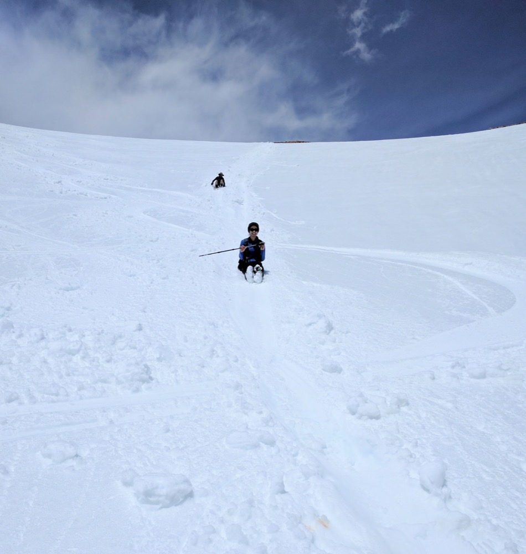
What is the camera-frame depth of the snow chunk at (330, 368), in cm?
340.0
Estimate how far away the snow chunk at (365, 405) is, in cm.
276.3
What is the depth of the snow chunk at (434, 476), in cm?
216.0
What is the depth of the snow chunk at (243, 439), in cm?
248.4
